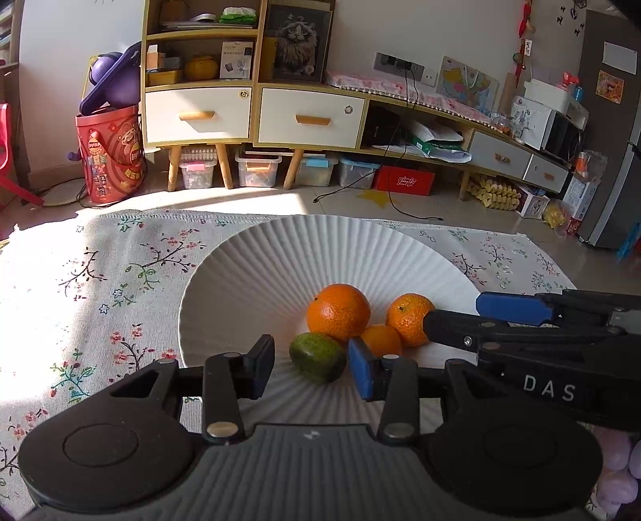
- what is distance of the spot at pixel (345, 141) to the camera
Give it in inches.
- I'd estimate 39.7 in.
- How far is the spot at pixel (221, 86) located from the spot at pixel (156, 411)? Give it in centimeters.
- Estimated: 99.2 cm.
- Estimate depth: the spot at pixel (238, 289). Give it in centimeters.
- Depth: 19.4 cm.
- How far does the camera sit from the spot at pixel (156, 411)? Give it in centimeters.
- It's about 6.1 cm away.
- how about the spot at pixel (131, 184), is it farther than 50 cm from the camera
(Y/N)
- Y.
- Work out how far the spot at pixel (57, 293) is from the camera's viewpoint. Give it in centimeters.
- Looks like 18.5 cm.
